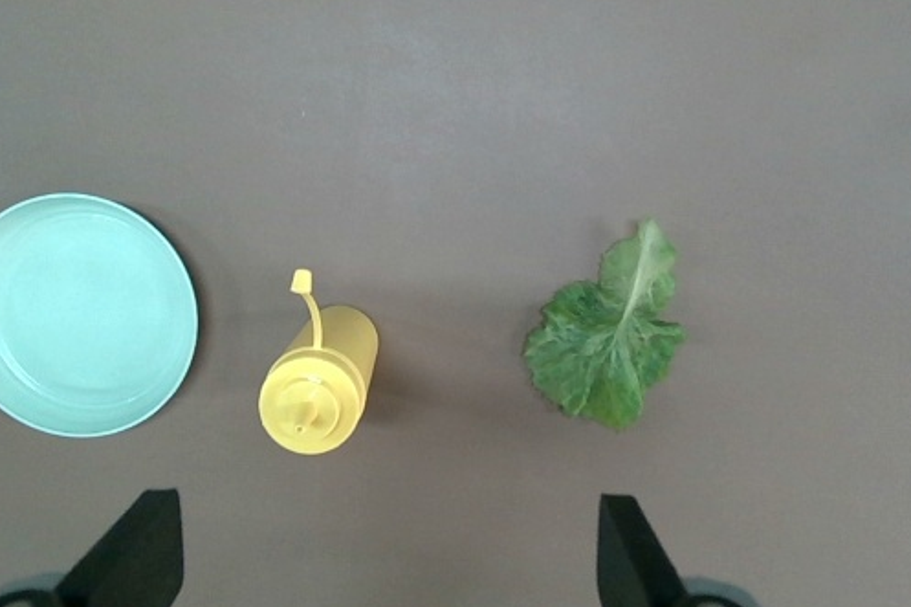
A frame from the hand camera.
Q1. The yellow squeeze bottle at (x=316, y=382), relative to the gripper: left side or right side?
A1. Should be left.

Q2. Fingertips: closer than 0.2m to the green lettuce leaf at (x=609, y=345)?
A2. no

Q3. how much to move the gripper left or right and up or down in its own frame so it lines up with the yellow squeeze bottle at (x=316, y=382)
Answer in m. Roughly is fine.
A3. The gripper should go 0.06m left and 0.04m down.

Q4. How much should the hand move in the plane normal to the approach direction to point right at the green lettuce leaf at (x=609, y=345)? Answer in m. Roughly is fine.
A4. It's 0.15m right and 0.06m down in the gripper's frame.

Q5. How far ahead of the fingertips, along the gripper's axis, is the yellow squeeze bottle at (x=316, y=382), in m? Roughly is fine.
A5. 0.25m along the approach axis.

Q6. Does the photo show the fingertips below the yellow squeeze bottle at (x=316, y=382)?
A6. Yes.

